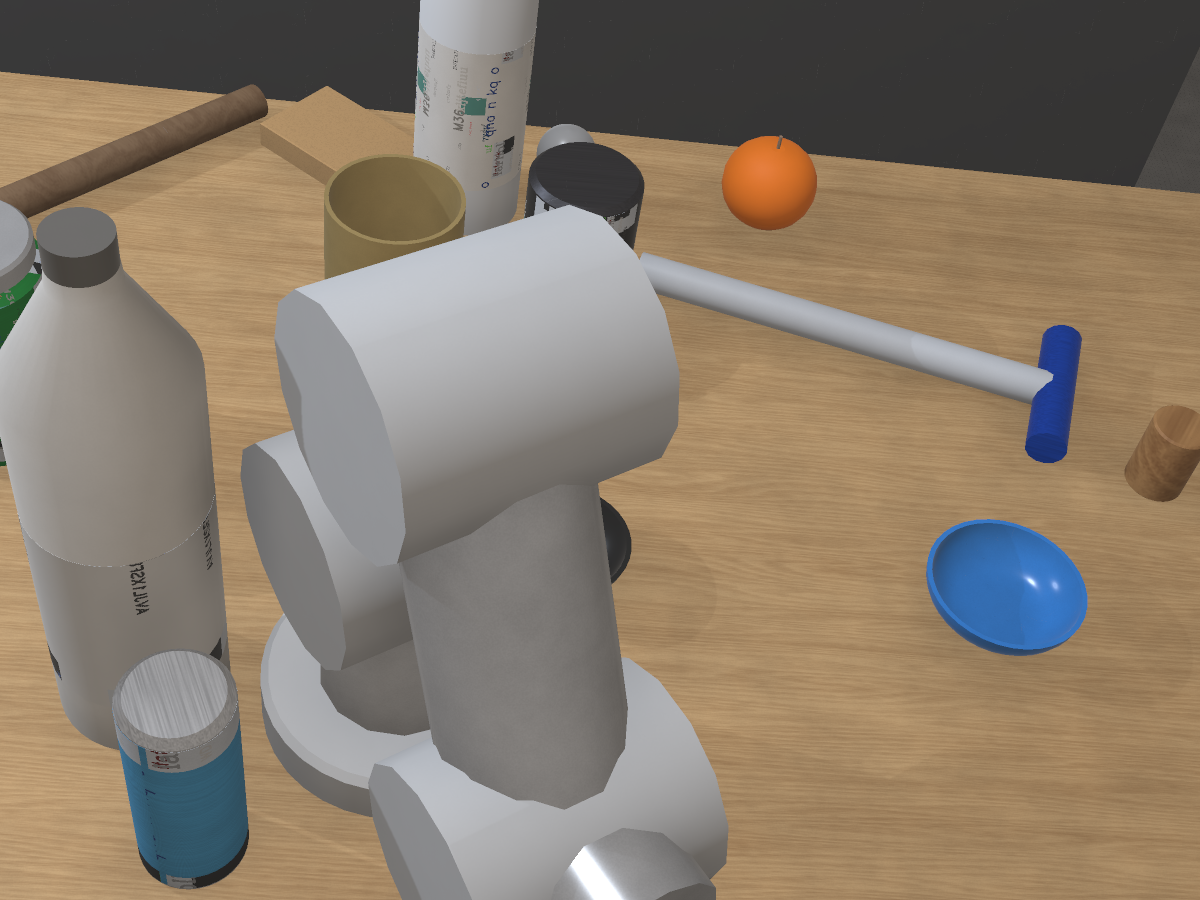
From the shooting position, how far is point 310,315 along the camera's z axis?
57.7cm

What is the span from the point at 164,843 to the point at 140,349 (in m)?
0.241

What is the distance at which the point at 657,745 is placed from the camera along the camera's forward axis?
67.5 centimetres

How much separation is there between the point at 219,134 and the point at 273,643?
1.541 ft

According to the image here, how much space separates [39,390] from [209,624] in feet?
0.597

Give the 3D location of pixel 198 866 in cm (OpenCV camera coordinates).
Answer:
(-19.0, 19.7, 75.5)

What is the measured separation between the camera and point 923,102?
4.747 feet

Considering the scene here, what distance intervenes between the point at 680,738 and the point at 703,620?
9.63 inches

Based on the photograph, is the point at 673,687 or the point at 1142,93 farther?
the point at 1142,93

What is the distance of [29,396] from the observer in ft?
2.118

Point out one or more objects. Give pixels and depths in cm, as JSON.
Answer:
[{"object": "box", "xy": [330, 134], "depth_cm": 114.8}, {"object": "can", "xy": [183, 766], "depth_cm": 68.8}]

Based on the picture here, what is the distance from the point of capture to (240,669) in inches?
33.90

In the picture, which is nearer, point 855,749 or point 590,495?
point 590,495

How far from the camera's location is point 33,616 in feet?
2.846

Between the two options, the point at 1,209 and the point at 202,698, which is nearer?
the point at 202,698

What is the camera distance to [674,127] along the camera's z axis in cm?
146.8

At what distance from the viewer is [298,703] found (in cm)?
81.1

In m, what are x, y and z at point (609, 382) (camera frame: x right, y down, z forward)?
(0.004, -0.025, 0.590)
